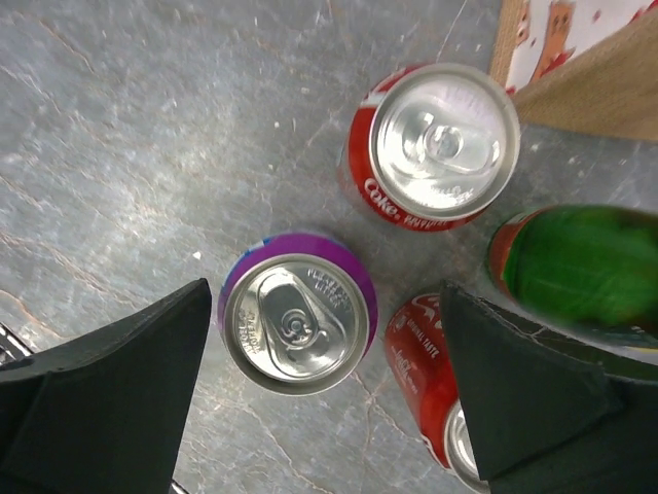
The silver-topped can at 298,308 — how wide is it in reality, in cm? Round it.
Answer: 6 cm
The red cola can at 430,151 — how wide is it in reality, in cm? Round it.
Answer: 6 cm
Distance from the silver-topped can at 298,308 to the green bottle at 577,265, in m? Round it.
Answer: 0.13 m
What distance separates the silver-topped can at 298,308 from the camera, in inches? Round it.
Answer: 6 in
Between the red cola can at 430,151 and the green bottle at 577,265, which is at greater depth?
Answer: the green bottle
